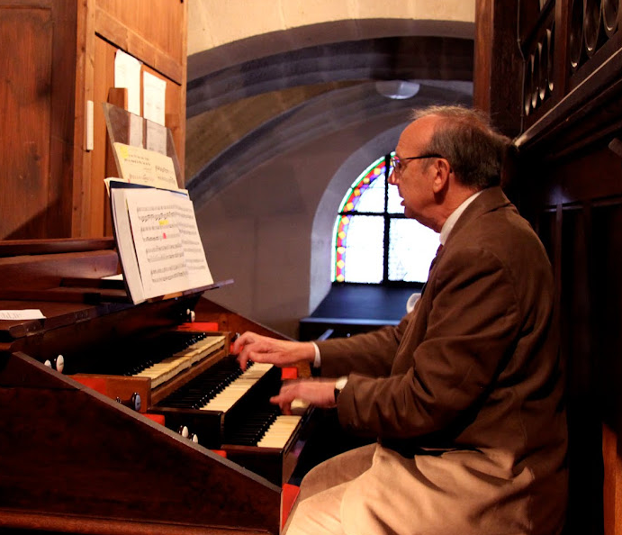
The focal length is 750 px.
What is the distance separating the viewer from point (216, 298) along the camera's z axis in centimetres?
923

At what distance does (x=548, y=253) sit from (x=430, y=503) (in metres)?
1.30

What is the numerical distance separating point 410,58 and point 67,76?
4.10m

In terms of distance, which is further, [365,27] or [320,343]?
[365,27]

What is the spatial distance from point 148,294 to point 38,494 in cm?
83

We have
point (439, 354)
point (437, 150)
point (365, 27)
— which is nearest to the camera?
point (439, 354)

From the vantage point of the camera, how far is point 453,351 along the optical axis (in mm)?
1774

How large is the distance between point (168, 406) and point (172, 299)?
889 millimetres

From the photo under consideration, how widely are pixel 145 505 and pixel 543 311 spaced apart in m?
1.06

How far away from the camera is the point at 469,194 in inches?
84.0

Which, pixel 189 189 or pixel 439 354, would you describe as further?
pixel 189 189

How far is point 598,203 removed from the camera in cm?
209

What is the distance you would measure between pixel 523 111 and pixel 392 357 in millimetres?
1517

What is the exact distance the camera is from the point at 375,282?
10113mm

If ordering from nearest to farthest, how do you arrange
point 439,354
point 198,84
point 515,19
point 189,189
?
point 439,354 → point 515,19 → point 198,84 → point 189,189

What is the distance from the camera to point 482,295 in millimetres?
1783

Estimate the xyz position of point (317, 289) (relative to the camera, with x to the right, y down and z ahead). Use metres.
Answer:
(0.08, 0.28, 9.60)

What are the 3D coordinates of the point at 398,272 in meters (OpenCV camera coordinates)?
(1.18, 0.07, 10.12)

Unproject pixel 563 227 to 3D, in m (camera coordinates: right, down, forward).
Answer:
(0.85, -0.14, 2.54)

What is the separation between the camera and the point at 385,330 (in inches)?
109

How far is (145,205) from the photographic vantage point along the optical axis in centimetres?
258

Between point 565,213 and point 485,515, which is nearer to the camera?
point 485,515

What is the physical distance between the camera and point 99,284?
8.57 feet
